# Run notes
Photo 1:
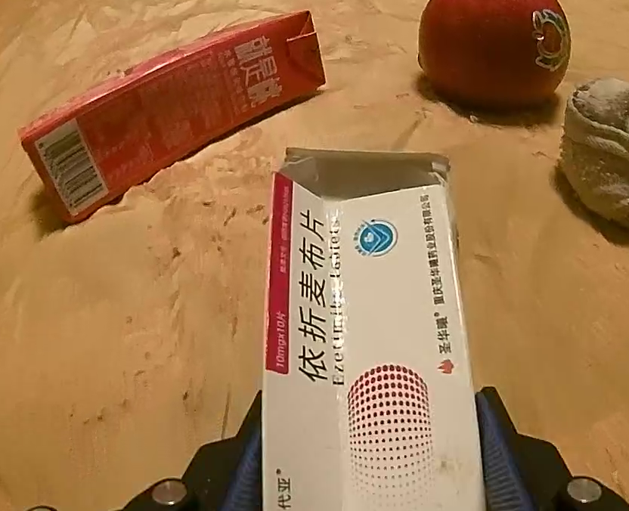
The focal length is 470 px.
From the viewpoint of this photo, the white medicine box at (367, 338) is 11.8 cm away.
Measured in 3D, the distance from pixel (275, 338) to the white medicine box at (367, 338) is 2.5 cm.
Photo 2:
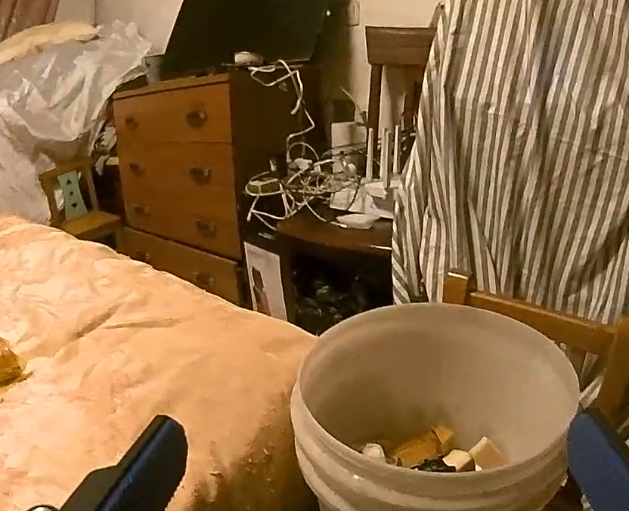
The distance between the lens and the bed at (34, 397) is 41.1 cm.
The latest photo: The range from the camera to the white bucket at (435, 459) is 48.0 cm.
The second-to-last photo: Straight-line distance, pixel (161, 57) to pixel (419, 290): 13.5 cm.
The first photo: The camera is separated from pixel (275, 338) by 11.0 cm.
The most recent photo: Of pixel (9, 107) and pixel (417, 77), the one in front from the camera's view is pixel (417, 77).
